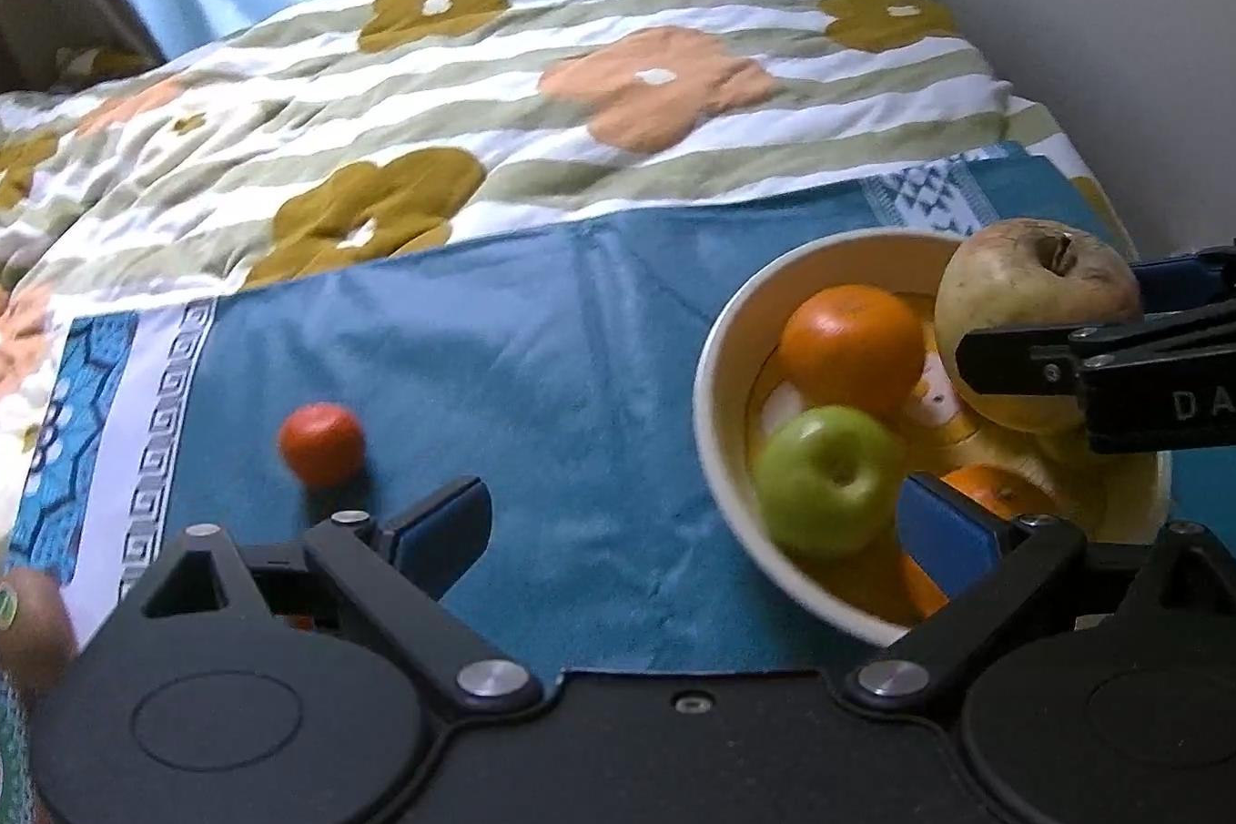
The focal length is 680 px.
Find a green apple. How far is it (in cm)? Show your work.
Pixel: (829, 482)
Endpoints: (755, 497), (906, 470)
Span in the image = sqrt((906 - 755)^2 + (497 - 470)^2) = 153 px
Physical span ≈ 5.1 cm
Depth = focal length * physical span / span in the image = 680 * 5.1 / 153 = 22.7 cm
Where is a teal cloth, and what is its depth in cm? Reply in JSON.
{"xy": [524, 354], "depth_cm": 30.4}
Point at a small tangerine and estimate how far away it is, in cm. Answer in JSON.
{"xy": [321, 442], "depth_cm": 24.1}
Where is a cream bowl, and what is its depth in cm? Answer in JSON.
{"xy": [706, 372], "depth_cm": 25.5}
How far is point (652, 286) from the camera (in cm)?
33.1
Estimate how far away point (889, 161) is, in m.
0.697
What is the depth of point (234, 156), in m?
0.748
